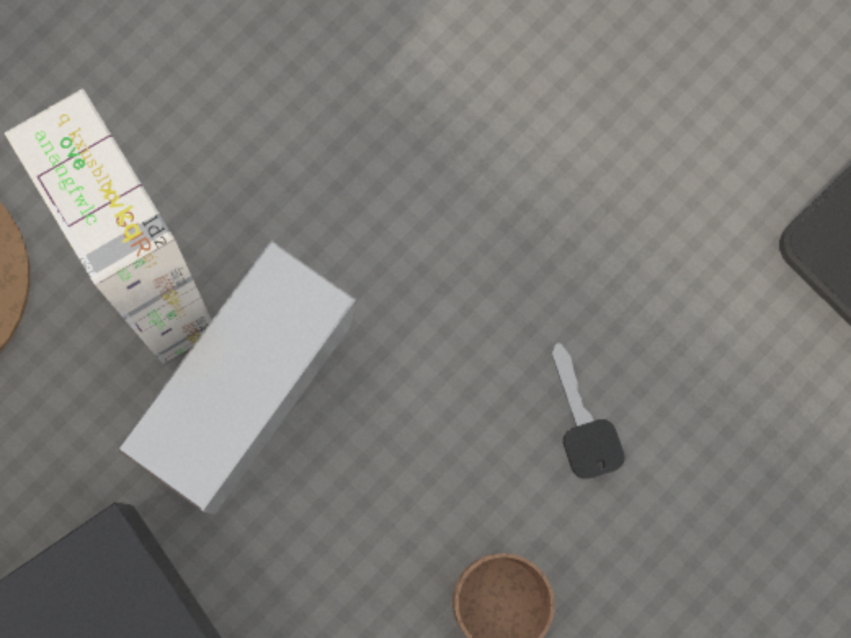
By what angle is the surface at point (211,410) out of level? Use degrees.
0
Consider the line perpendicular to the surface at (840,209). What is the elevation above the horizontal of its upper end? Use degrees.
90
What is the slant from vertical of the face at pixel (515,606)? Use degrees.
90
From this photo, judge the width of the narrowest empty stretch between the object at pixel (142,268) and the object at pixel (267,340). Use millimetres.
5
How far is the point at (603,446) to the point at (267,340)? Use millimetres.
142
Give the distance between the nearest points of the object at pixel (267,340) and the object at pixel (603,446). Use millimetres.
80
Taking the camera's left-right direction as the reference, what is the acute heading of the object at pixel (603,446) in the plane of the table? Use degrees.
72
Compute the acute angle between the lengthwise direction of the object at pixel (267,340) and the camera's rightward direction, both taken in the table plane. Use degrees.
55
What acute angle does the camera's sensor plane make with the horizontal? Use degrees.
12
